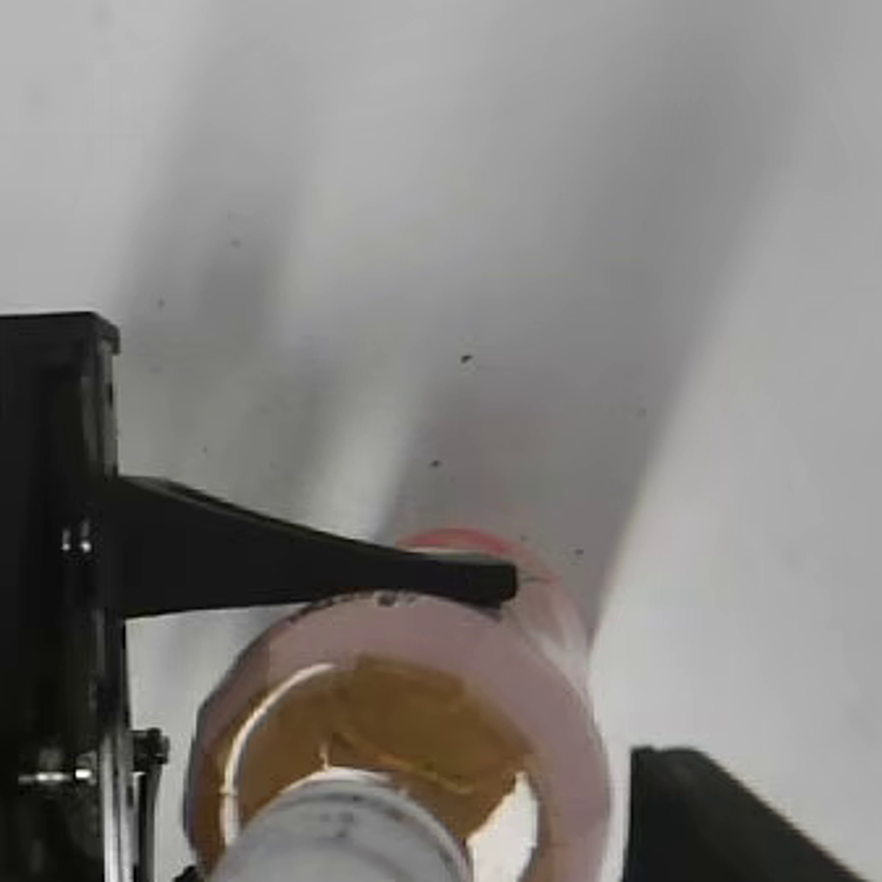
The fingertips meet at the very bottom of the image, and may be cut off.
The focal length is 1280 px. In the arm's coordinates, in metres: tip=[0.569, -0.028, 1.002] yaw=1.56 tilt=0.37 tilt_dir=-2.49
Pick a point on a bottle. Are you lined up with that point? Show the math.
Bottle: pixel (396, 796)
Where the gripper would land: (327, 815)
Gap right in the image ≈ 0.005 m
Gap up in the image ≈ -0.001 m
Image right, in the arm's axes = (cos(yaw), sin(yaw)) = (cos(1.56), sin(1.56)) = (0.011, 1.000)
Image up, in the arm's axes = (-sin(yaw), cos(yaw)) = (-1.000, 0.011)
Move = gap right · image right + gap up · image up = 0.005 · (0.011, 1.000) + (-0.001) · (-1.000, 0.011) = (0.001, 0.005) m
New position = tip + move = (0.569, -0.028) + (0.001, 0.005) = (0.570, -0.023) m
Length of the move = √(0.001² + 0.005²) = 0.005 m
Lined up (within 0.02 m)? 0.005 < 0.02, so yes
